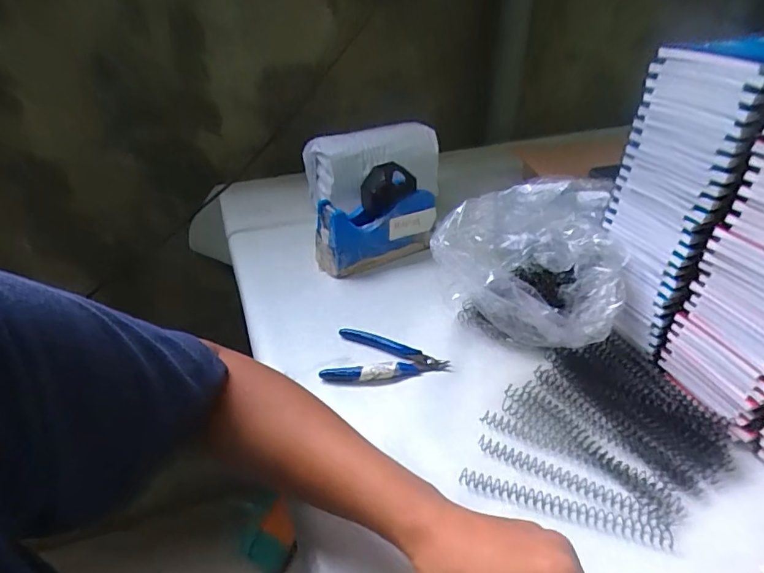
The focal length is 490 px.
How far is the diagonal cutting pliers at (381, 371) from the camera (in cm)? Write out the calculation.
Opposite edges: (320, 370), (446, 369)
Real size across the line of sight ≈ 12.8 cm
Apparent size = √((446 - 320)² + (370 - 369)²) = 126 px
Distance = focal length × real size / apparent size = 490 × 12.8 / 126 = 49.8 cm
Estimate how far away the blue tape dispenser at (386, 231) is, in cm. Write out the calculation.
Opposite edges: (315, 240), (435, 197)
Real size across the line of sight ≈ 16.4 cm
Apparent size = √((435 - 315)² + (240 - 197)²) = 127 px
Distance = focal length × real size / apparent size = 490 × 16.4 / 127 = 63.3 cm
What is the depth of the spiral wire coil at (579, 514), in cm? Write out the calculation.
Opposite edges: (459, 475), (673, 538)
Real size across the line of sight ≈ 17.2 cm
Apparent size = √((673 - 459)² + (538 - 475)²) = 223 px
Distance = focal length × real size / apparent size = 490 × 17.2 / 223 = 37.8 cm
